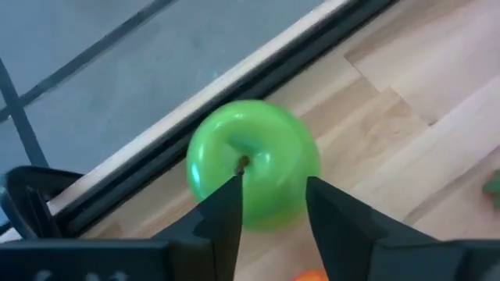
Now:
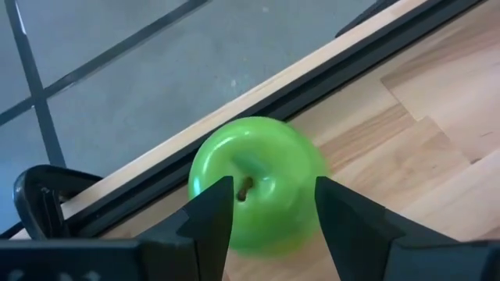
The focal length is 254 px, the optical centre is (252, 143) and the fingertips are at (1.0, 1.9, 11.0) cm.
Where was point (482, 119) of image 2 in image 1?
[436, 85]
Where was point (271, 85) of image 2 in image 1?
[245, 66]
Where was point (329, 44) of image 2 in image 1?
[294, 25]
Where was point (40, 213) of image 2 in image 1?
[27, 212]
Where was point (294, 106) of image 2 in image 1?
[269, 82]
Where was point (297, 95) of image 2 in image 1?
[270, 71]
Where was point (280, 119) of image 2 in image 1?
[258, 97]
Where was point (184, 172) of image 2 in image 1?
[166, 157]
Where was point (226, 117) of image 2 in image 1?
[203, 101]
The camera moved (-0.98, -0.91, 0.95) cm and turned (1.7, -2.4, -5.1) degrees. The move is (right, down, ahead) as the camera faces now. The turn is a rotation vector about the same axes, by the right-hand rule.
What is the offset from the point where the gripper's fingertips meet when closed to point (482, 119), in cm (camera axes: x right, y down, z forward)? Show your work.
Same point in image 1: (436, 85)
Lens distortion: small
With the camera's turn undone = (436, 85) rotated by (-1.7, 2.4, 5.1) degrees = (456, 109)
Parallax in x = 456 − 482 = -26 px
Pixels from centre = 456 − 252 = 204 px
Depth = (focal length × move right − pixels from centre × move ahead) / parallax = (254 × (-0.98) − 204 × 0.95) / (-26) = (-248.92 − 193.8) / (-26) = -442.72 / (-26) = 17.0 cm
Right of the camera ≈ 15.6 cm
Down from the camera ≈ -1.6 cm
From the fingertips = (right, down, depth) − fingertips = (15.6, -1.6, 17.0) − (1.0, 1.9, 11.0) = (14.6, -3.5, 6.0) cm
Would closing now pinch that exact spot? no
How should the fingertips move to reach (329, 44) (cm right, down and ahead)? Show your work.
Same point in image 1: (294, 25)
Lens distortion: small
With the camera's turn undone = (294, 25) rotated by (-1.7, 2.4, 5.1) degrees = (314, 38)
Parallax in x = 314 − 329 = -15 px
Pixels from centre = 314 − 252 = 62 px
Depth = (focal length × move right − pixels from centre × move ahead) / parallax = (254 × (-0.98) − 62 × 0.95) / (-15) = (-248.92 − 58.9) / (-15) = -307.82 / (-15) = 20.5 cm
Right of the camera = (x − centre x) × depth / focal length = (329 − 252) × 20.5 / 254 = 6.2 cm
Down from the camera = (y − centre y) × depth / focal length = (44 − 143) × 20.5 / 254 = -8.0 cm
From the fingertips = (right, down, depth) − fingertips = (6.2, -8.0, 20.5) − (1.0, 1.9, 11.0) = (5.2, -9.9, 9.5) cm
Would closing now pinch that exact spot? no
